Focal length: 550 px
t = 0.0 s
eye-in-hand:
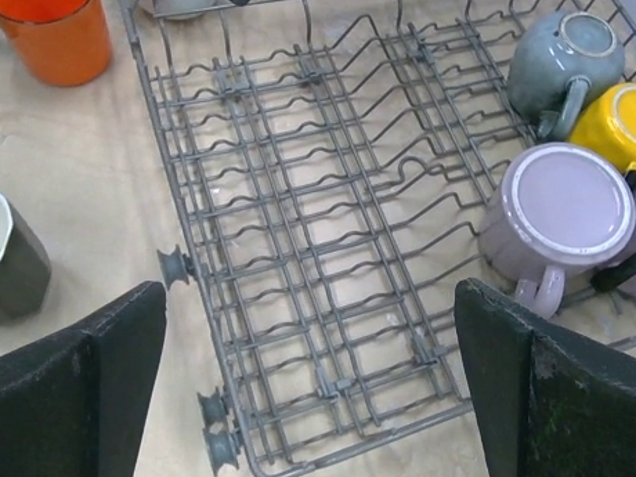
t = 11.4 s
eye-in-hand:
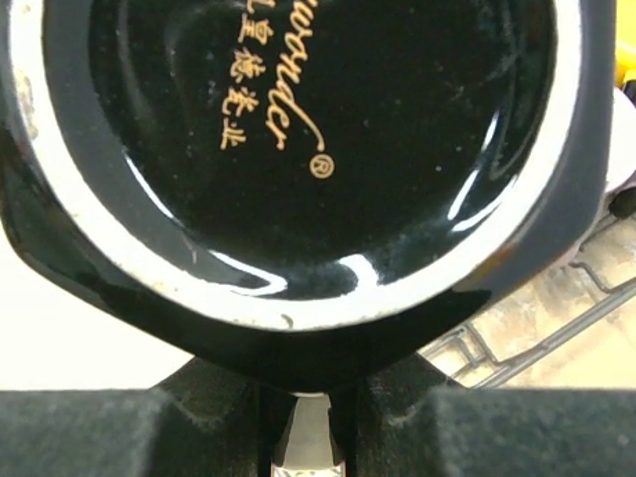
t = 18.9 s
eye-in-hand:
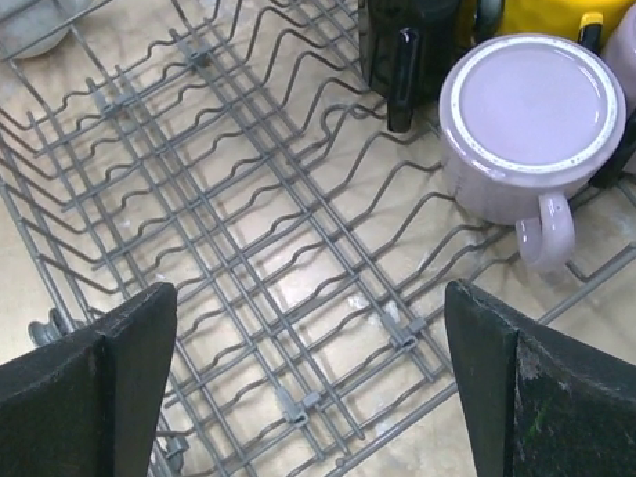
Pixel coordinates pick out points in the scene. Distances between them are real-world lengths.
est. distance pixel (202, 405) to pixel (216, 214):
13.6 centimeters.
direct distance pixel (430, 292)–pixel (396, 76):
14.6 centimeters.
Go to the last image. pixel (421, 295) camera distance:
37.2 centimeters.
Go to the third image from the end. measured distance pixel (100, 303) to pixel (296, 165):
20.7 centimeters.
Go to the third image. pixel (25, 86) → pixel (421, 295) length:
39.2 centimeters.
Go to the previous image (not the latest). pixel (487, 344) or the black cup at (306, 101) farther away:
Pixel (487, 344).
